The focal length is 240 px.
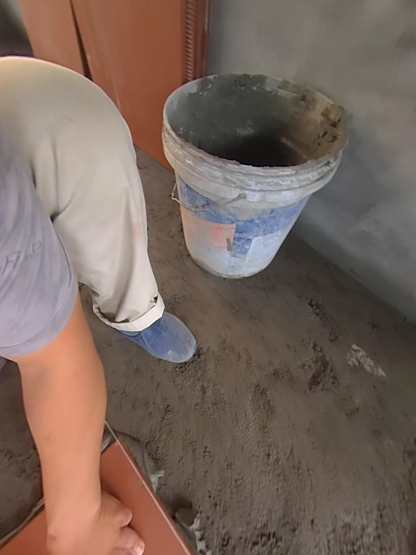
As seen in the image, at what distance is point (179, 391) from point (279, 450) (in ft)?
0.73

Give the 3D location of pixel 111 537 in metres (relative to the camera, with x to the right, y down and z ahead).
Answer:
(-0.129, 0.346, 0.315)

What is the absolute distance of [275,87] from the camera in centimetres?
46.4

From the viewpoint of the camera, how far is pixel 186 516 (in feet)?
1.28

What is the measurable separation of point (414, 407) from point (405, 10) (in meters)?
0.67

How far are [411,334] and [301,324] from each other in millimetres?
262

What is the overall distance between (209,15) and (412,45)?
0.52 m

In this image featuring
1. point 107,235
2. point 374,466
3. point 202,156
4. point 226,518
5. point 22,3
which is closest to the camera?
point 107,235

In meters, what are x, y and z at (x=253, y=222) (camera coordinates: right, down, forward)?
(0.081, -0.098, 0.422)

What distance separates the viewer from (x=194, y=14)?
1.713 feet

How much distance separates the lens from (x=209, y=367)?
52.5 centimetres

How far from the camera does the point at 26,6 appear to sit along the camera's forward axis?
0.98m

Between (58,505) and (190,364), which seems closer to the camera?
(58,505)

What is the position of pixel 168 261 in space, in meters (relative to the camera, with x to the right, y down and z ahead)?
(-0.110, -0.043, 0.656)

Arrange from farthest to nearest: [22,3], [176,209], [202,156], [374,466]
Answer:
[22,3] > [176,209] > [374,466] > [202,156]

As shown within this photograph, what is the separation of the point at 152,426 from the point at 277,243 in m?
0.46

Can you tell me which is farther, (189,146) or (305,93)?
(305,93)

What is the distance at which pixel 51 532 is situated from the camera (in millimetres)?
269

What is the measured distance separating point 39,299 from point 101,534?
13.10 inches

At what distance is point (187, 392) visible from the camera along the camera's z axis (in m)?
0.50

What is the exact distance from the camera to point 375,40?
0.37 m

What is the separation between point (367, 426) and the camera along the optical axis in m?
0.47
